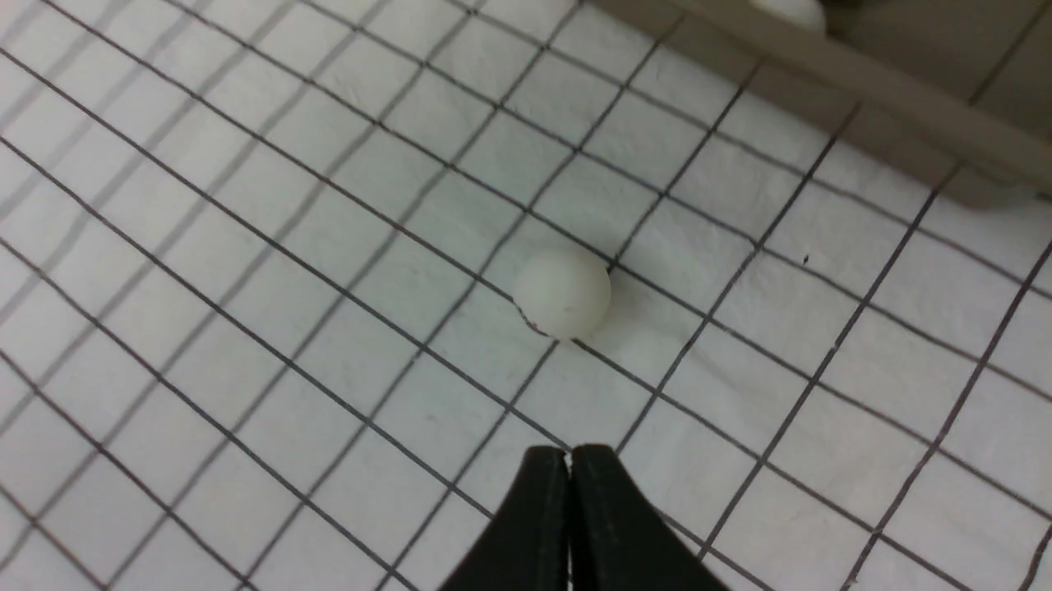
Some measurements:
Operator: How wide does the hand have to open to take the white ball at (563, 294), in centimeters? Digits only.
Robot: 4.4
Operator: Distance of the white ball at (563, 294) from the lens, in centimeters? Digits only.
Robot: 32.7
